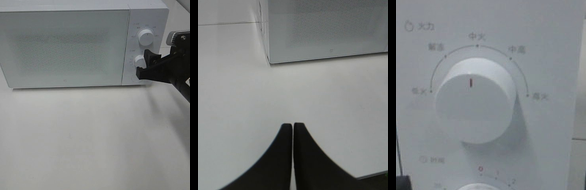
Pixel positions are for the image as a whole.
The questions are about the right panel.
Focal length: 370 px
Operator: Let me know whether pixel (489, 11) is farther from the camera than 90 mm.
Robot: yes
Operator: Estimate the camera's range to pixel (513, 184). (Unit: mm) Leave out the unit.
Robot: 202
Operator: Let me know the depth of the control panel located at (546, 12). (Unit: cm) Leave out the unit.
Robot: 16.1
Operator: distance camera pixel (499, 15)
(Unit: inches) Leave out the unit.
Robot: 6.5
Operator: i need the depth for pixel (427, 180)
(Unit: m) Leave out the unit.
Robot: 0.210
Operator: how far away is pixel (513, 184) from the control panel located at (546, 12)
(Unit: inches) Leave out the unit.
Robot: 3.8
